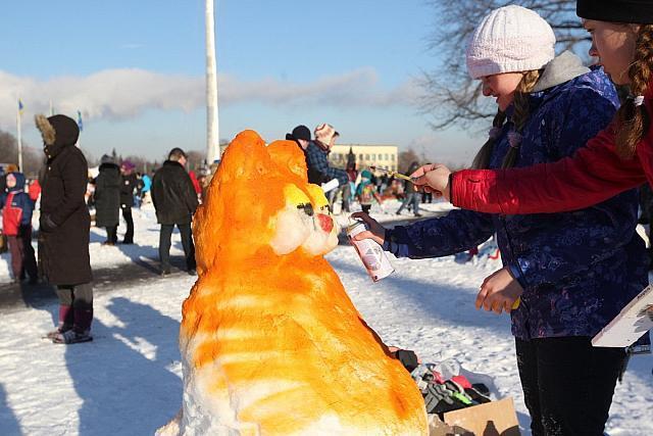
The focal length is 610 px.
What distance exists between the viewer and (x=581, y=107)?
1.89 m

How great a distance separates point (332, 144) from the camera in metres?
6.75

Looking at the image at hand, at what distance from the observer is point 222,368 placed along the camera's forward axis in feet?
6.20

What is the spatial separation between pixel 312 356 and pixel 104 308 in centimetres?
616

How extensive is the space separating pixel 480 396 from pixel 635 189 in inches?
83.5

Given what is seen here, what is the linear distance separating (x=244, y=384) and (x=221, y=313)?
24cm

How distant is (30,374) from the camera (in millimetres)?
4918

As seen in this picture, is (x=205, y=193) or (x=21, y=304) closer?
(x=205, y=193)

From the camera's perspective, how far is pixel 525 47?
209 cm

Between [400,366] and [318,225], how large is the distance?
584 mm

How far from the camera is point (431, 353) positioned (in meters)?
5.12

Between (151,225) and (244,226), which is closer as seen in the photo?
(244,226)

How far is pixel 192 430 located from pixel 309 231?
767mm

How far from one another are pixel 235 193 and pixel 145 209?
20.5 m

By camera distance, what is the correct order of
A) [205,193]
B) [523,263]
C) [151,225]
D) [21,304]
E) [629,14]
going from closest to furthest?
[629,14], [523,263], [205,193], [21,304], [151,225]

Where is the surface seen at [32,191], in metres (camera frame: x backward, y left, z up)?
(-11.10, 5.40, 0.49)

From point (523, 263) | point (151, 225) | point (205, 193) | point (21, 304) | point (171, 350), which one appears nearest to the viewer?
point (523, 263)

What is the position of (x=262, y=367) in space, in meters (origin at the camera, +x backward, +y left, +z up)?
(-1.85, 0.19, -0.46)

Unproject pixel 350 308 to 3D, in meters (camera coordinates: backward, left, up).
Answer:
(-2.16, -0.09, -0.32)

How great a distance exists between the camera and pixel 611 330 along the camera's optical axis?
1.58 metres

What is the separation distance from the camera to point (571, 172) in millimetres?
1763

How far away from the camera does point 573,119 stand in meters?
1.89

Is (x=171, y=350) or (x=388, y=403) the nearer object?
(x=388, y=403)
